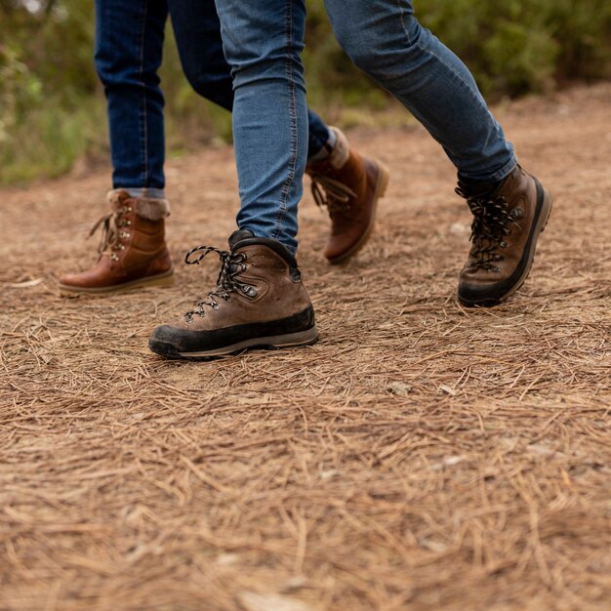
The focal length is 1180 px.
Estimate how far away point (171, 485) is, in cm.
171.9
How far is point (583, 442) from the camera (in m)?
1.760
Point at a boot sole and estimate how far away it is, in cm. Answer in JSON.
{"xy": [238, 346], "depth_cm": 216.3}
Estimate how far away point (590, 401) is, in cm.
187.2
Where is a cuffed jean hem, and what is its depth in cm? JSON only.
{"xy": [495, 175], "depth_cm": 229.2}
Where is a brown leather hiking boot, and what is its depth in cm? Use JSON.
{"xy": [242, 305], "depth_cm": 214.9}
